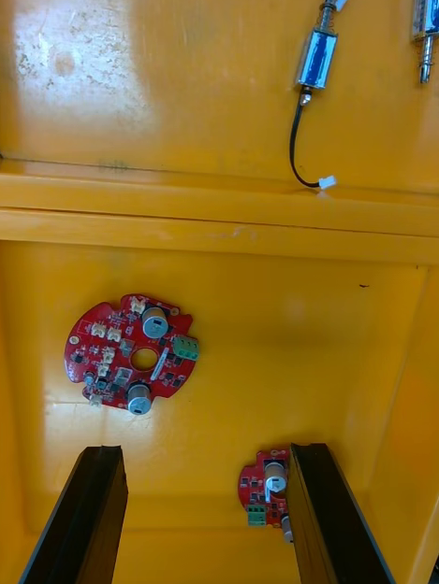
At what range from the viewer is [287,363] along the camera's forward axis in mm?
284

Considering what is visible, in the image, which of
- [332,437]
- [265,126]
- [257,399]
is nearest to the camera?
[265,126]

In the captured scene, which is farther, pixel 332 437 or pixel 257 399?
pixel 332 437

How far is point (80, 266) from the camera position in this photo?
242 mm

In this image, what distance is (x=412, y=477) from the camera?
283 mm

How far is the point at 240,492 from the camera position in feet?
1.057

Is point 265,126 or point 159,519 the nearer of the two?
point 265,126

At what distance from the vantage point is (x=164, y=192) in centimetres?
17.2

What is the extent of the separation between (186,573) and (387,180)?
35.2 centimetres

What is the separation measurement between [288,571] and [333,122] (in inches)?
14.34

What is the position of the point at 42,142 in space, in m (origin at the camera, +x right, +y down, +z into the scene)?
(-0.107, -0.091, 0.216)

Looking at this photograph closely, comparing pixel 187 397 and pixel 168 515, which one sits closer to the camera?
pixel 187 397

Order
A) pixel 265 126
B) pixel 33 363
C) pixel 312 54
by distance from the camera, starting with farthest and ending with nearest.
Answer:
pixel 33 363, pixel 265 126, pixel 312 54

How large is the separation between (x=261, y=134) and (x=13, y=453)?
29.9cm

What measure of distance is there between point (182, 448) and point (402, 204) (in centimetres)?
24.2

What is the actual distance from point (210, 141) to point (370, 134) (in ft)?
0.337

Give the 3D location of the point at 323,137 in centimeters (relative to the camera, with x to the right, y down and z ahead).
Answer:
(6.6, -9.8, 23.2)

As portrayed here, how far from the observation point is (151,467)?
0.308 m

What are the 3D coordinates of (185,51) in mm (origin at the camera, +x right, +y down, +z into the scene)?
(-20, -140, 208)

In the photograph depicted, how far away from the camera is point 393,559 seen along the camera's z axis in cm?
30.5

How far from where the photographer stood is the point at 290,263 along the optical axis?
25.6 centimetres

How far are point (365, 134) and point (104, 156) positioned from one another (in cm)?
16.6

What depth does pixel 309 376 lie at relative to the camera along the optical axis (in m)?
0.291
